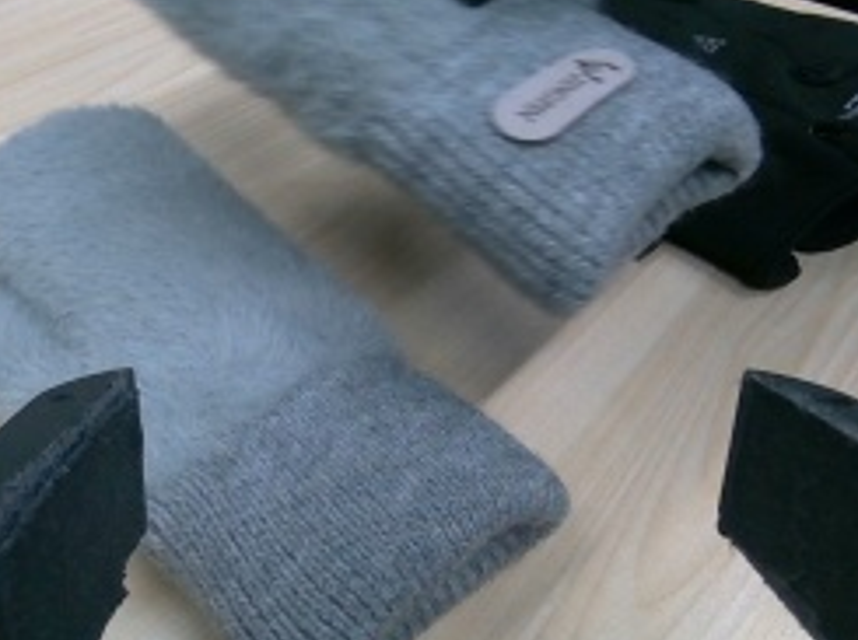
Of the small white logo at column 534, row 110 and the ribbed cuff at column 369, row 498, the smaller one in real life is the small white logo.
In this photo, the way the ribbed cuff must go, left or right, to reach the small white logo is right.
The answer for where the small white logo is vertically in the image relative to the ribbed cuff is up.
